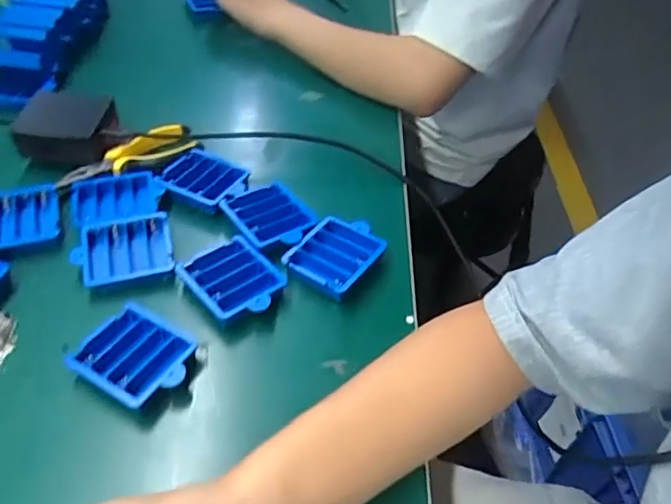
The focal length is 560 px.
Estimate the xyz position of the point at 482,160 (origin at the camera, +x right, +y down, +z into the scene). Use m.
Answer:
(0.228, -0.141, 0.861)

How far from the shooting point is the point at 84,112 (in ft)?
1.772

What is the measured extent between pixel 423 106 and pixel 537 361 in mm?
369

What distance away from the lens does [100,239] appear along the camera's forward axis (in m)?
0.478

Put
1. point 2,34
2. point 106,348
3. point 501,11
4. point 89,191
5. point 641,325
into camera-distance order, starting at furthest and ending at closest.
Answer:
point 2,34 → point 501,11 → point 89,191 → point 106,348 → point 641,325

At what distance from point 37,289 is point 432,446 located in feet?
1.100

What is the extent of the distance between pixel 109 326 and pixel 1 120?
28.6 centimetres

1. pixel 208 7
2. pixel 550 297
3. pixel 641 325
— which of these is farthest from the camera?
pixel 208 7

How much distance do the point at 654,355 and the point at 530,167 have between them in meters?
0.727

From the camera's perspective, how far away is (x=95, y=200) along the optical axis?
52.5 centimetres

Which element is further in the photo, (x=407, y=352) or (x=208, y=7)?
(x=208, y=7)

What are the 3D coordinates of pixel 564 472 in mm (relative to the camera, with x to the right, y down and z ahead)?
(332, 320, 808)

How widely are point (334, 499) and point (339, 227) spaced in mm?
252

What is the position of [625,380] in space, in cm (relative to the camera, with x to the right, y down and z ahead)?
(17.1, 7.5, 32.8)

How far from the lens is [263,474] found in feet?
0.916

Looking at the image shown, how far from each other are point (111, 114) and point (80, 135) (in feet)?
0.165

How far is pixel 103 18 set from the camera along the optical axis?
2.435 ft

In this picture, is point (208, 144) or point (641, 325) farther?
point (208, 144)

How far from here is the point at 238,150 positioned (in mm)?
571

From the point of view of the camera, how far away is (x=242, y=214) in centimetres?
49.9

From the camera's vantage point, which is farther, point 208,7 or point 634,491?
point 208,7

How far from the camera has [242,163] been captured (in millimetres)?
583

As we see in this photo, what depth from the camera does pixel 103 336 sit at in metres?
0.405
